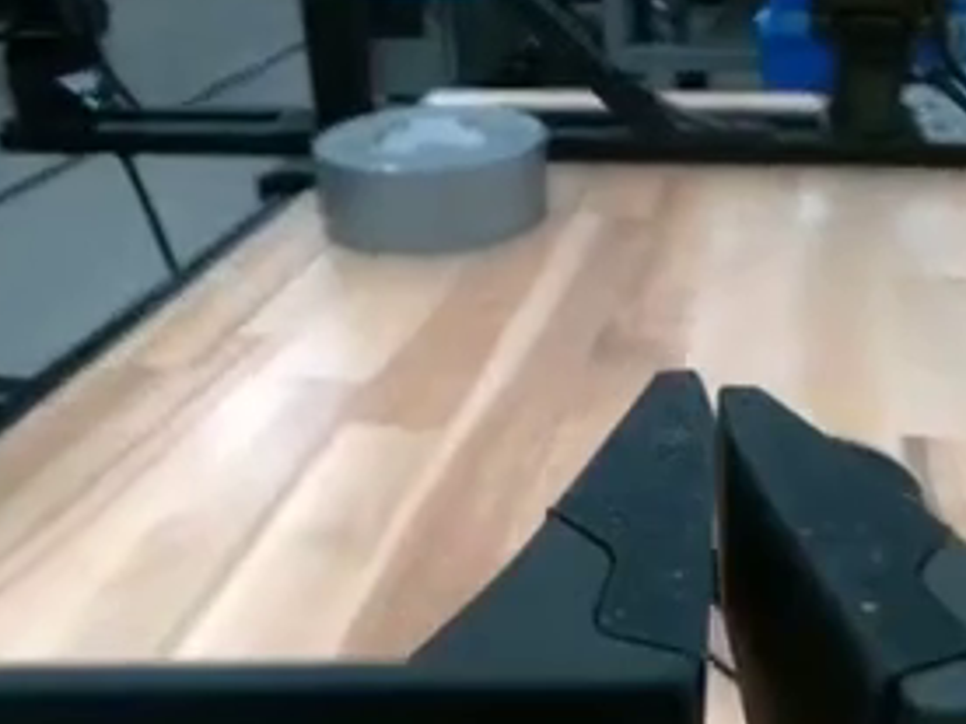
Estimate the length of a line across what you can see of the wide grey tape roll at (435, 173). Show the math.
Actual span ≈ 12.6 cm
Opposite edges: (320, 180), (544, 180)
Span in the image = 544 - 320 = 224 px
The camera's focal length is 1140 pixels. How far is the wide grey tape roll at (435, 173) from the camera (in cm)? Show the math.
Distance from the camera = focal length * actual span / span in the image = 1140 * 12.6 / 224 = 64.1 cm
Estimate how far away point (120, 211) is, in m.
2.99
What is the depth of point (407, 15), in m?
2.84
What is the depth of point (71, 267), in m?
2.64
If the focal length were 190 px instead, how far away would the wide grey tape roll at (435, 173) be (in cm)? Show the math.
Distance from the camera = focal length * actual span / span in the image = 190 * 12.6 / 224 = 10.7 cm
